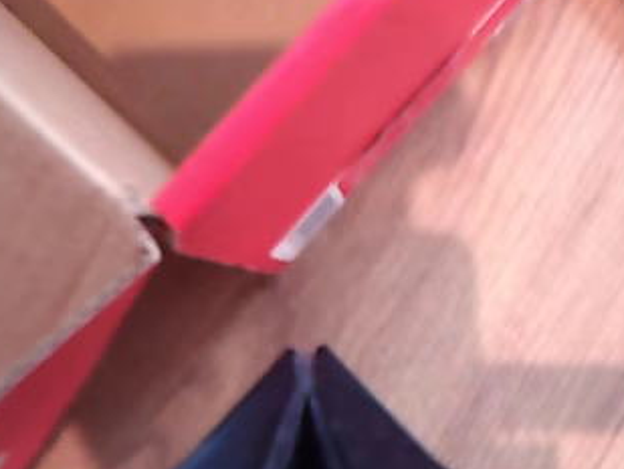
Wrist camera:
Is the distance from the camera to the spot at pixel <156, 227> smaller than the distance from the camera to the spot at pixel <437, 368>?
yes
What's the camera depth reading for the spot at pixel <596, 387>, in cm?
21.6cm
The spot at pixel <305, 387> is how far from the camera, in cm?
11.7cm
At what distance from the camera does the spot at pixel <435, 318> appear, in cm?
22.2cm
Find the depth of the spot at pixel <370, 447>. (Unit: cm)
10.1cm
